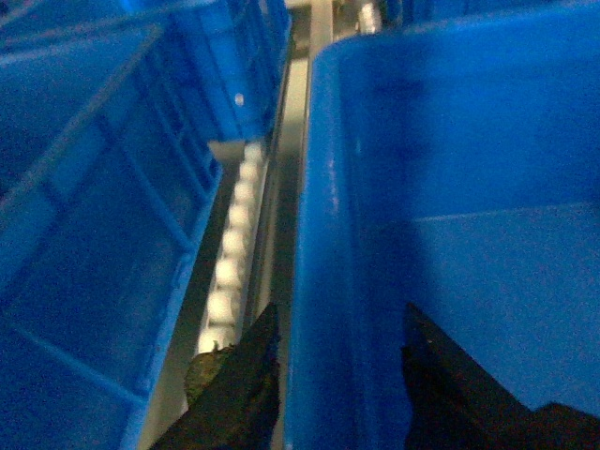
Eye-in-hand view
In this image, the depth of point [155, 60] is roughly 320 mm.
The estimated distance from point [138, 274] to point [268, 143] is 266 mm.
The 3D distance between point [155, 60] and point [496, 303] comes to 330 mm.
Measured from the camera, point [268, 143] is 494 mm away.
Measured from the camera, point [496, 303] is 260 mm away.
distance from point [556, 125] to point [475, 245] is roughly 97 mm
